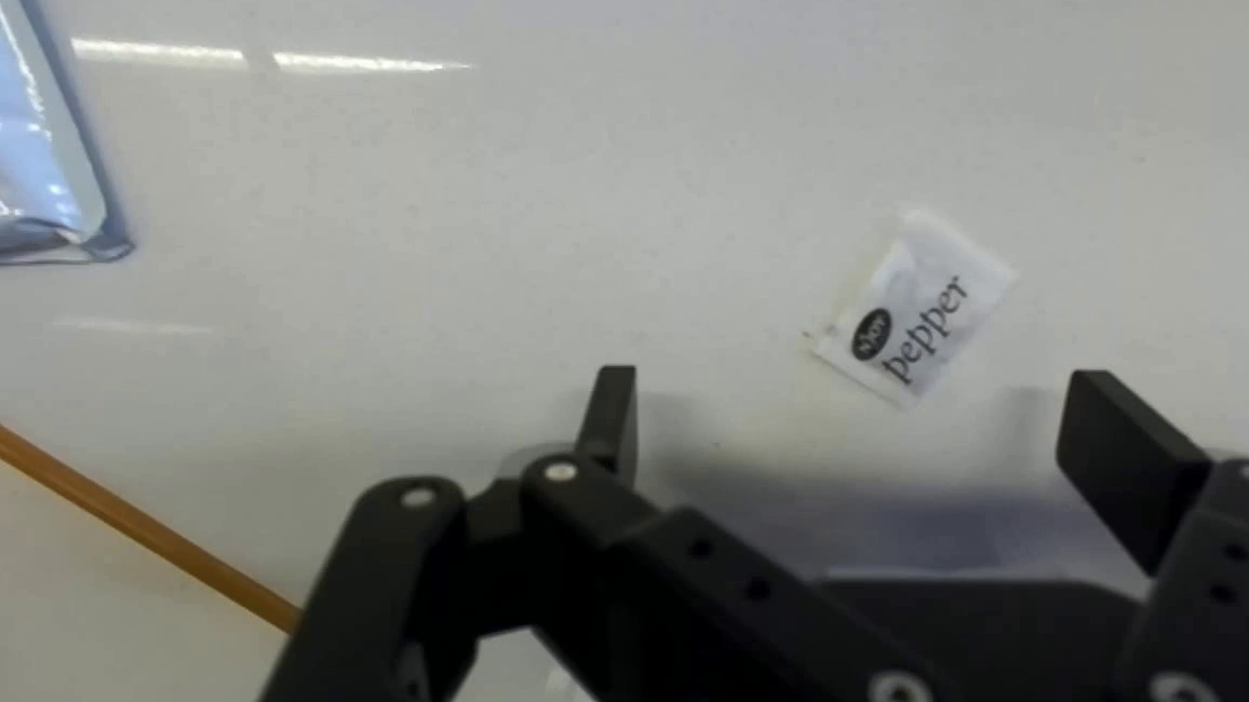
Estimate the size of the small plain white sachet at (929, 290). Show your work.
Actual size ~ 3.9 cm
Opposite edges: (865, 385), (966, 237)
Size in pixels = sqrt((966 - 865)**2 + (385 - 237)**2) = 179 px
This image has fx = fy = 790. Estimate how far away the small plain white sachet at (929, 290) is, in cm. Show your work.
Distance from the camera = focal length * actual size / size in pixels = 790 * 3.9 / 179 = 17.2 cm
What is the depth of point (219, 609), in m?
0.208
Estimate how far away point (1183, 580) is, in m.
0.086
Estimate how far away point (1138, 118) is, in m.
0.157
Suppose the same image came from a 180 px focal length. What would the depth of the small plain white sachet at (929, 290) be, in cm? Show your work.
Distance from the camera = focal length * actual size / size in pixels = 180 * 3.9 / 179 = 3.9 cm
